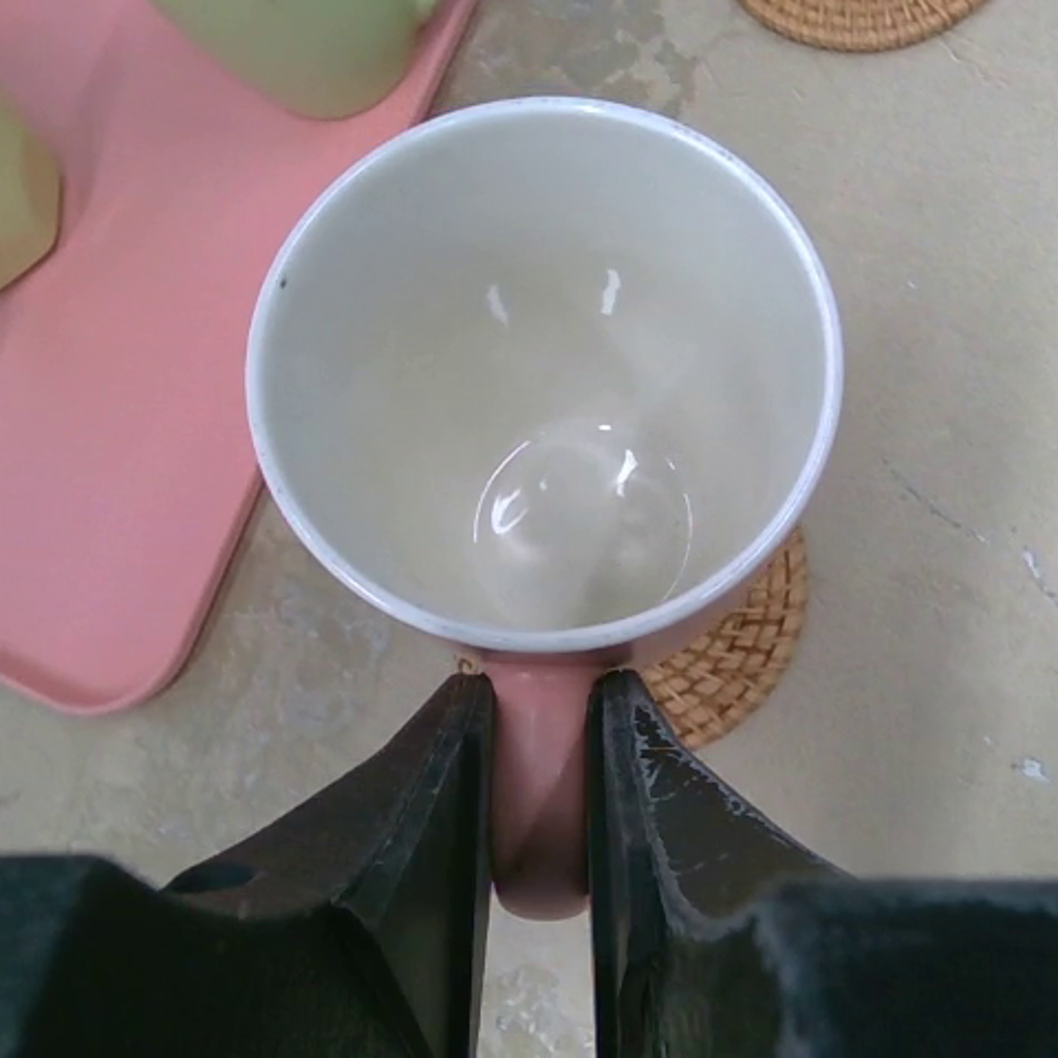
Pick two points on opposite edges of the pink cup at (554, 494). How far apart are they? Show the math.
Actual size ≈ 7.5 cm
Opposite edges: (251, 327), (739, 596)
Size in the image = √((739 − 251)² + (596 − 327)²) = 557 px
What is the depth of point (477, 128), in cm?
13.7
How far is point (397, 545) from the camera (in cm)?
15.6
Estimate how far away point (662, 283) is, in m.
0.15
